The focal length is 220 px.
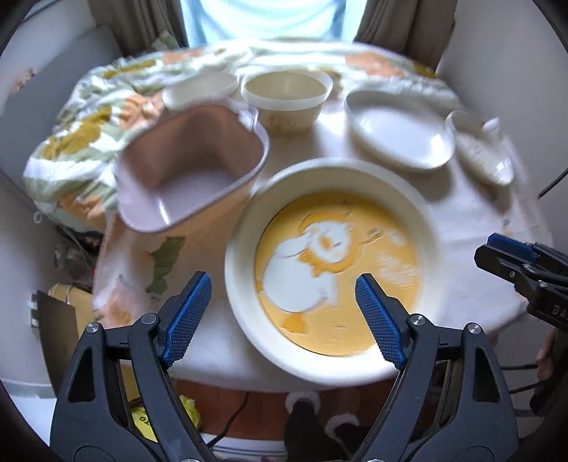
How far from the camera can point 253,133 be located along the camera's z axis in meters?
0.194

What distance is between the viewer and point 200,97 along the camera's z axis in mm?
292

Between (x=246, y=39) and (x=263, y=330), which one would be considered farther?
(x=246, y=39)

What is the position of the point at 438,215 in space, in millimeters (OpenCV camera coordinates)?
(194, -3, 225)

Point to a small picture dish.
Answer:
(479, 149)

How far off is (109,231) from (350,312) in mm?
259

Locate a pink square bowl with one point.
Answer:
(188, 178)

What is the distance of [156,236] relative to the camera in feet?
0.676

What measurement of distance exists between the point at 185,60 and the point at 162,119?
894 millimetres

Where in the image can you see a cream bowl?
(288, 96)

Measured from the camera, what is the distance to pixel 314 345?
158 mm

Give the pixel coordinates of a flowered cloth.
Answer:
[89,132]

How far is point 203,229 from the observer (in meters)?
0.211

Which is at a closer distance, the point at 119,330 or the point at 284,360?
the point at 119,330

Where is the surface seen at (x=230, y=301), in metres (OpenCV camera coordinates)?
(-0.039, 0.061, 0.149)

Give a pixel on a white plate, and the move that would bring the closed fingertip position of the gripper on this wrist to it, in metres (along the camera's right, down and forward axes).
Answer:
(398, 132), offset (0.180, -0.170, 0.163)

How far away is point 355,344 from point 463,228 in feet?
0.679

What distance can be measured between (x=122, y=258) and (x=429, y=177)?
39.9 cm

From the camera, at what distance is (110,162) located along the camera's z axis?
1.602 feet

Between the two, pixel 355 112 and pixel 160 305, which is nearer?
pixel 160 305

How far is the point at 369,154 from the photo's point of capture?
26.5 centimetres

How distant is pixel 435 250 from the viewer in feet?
0.589
